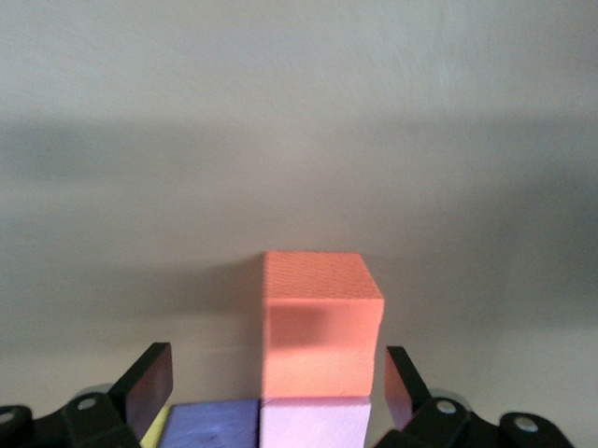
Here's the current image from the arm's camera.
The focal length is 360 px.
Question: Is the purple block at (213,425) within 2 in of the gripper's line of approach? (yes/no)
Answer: no

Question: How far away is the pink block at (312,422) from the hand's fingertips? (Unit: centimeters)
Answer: 5.8

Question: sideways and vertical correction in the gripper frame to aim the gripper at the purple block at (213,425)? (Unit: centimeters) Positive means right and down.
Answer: -5.1, 8.3

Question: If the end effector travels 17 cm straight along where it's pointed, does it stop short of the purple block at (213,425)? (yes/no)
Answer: no

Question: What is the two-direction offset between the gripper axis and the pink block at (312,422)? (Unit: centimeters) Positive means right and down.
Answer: 1.6, 4.7

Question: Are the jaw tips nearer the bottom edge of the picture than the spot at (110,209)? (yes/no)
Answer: yes

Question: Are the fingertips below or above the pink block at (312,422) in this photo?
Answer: above

